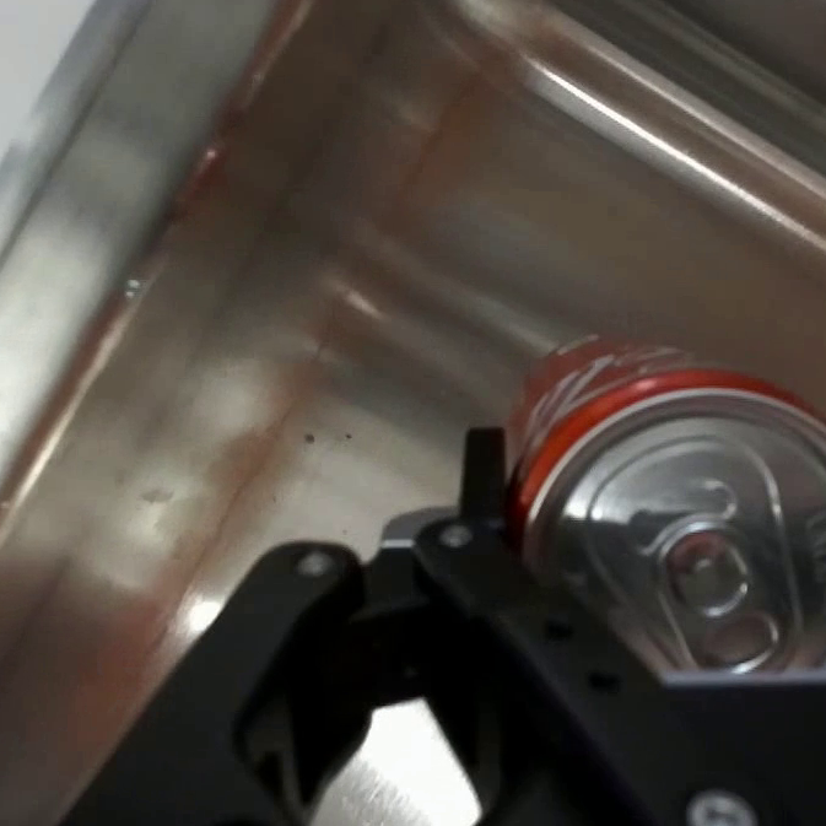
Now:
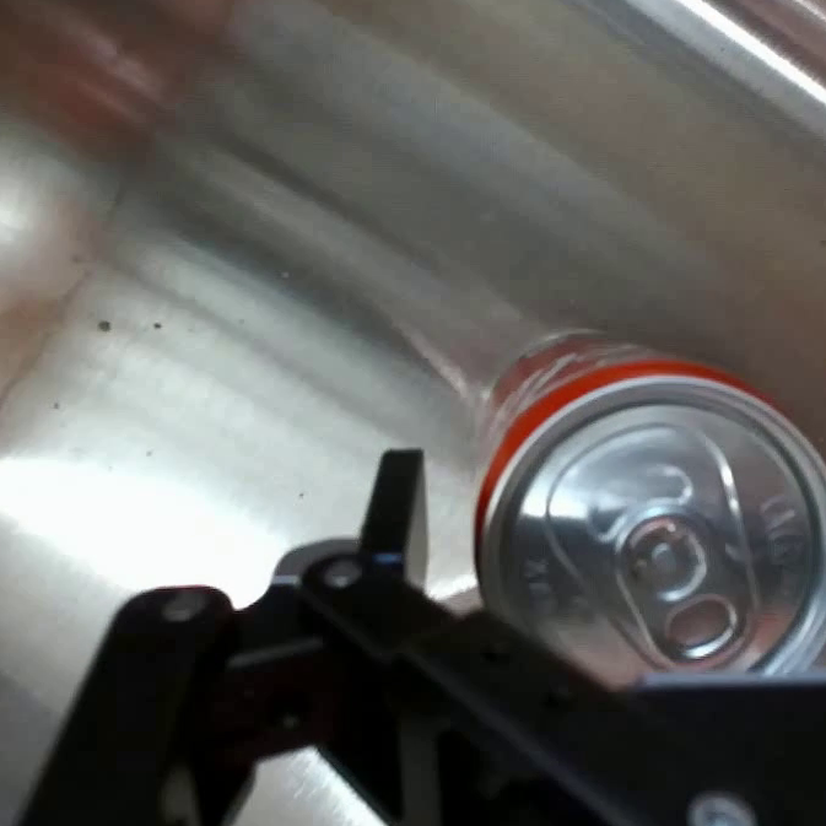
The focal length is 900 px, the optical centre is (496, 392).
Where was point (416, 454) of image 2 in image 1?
on the gripper
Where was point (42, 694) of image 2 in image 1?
hidden
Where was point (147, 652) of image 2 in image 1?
on the gripper
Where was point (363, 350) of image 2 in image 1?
hidden
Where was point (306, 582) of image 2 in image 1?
on the gripper
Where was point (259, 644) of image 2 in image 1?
on the gripper
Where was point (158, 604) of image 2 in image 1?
on the gripper
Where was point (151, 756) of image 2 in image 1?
on the gripper
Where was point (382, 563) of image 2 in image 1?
on the gripper
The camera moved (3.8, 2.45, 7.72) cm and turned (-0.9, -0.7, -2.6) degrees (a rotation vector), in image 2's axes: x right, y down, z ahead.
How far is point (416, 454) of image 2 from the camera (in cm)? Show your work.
Same point in image 1: it moves with the camera, so can't triangulate
Depth ≈ 15.2 cm
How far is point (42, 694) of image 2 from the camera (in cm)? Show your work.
Same point in image 1: hidden, so can't triangulate
Depth ≈ 23.3 cm
